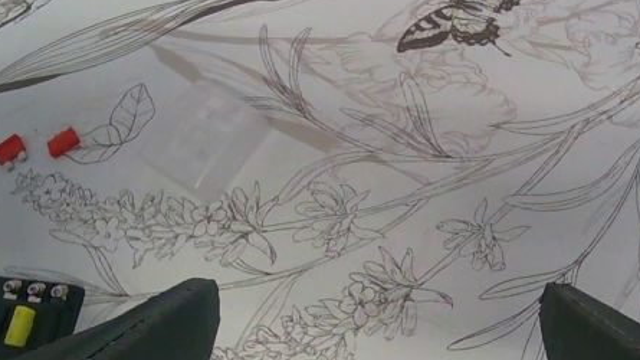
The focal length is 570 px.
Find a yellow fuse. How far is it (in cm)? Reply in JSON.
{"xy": [23, 320], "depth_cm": 28.1}
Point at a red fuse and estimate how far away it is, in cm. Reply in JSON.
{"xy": [68, 140], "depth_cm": 34.9}
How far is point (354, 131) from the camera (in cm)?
32.4
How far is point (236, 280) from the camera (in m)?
0.302
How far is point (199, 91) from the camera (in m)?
0.350
